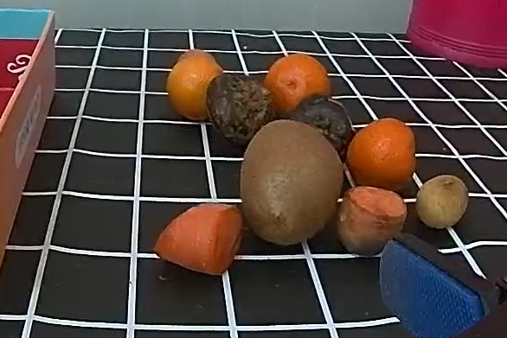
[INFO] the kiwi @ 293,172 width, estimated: 4.7 centimetres
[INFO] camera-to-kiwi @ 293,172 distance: 27.7 centimetres
